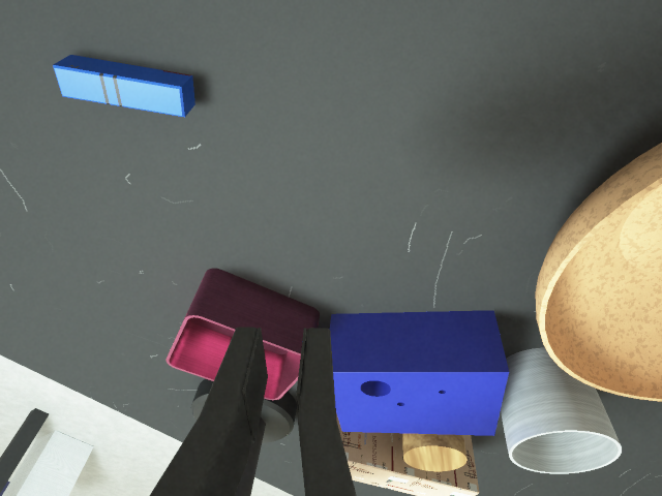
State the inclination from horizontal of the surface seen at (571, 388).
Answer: 88 deg
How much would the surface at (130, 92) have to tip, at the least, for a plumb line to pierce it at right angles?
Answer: 0 deg
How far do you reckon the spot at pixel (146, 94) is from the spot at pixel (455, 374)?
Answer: 21.0 cm
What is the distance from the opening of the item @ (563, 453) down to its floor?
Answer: 5.4 cm
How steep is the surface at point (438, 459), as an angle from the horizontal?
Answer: 0 deg
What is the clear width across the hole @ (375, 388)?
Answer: 1.9 cm
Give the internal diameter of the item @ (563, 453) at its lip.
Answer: 6.0 cm
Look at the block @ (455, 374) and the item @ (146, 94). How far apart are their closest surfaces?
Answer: 15.6 cm
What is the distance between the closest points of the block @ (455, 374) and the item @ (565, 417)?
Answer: 0.6 cm
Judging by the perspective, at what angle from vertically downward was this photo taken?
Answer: 42 deg
